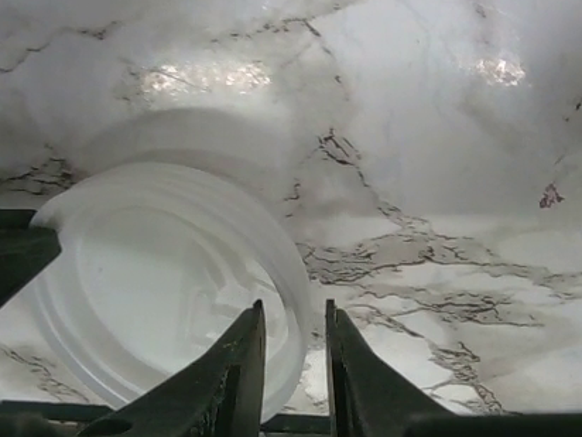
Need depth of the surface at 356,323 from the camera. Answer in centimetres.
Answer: 20.5 centimetres
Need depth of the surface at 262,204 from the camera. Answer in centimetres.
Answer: 18.2 centimetres
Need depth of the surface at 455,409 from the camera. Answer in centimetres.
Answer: 22.5 centimetres
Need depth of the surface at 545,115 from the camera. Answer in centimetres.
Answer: 15.8 centimetres
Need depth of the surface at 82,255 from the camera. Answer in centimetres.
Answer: 18.8 centimetres
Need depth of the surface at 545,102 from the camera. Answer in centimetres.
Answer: 15.7 centimetres
